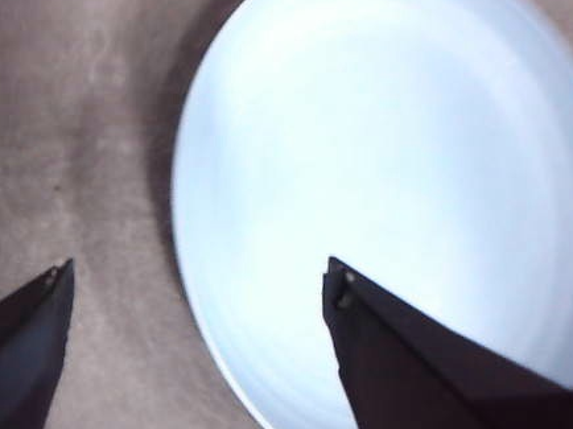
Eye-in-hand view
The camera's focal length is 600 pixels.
jaws-to-plate at 390,114 translation ... 7.9cm right / 0.2cm up / 12.3cm forward.
